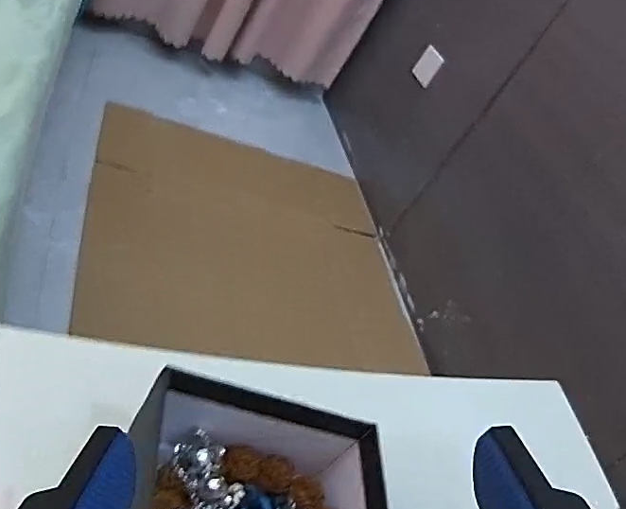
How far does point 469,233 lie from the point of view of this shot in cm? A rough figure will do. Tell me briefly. Close to 112 centimeters.
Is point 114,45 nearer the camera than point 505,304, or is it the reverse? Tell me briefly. Point 505,304, I think.
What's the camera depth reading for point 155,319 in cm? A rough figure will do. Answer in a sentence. That's 89 centimeters.
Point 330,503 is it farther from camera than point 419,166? No
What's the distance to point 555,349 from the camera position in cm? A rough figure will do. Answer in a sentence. It's 88 centimeters away.
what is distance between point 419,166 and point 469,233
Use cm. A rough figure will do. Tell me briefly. Around 26 centimeters.
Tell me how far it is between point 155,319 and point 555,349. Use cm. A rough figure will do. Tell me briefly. Approximately 64 centimeters.
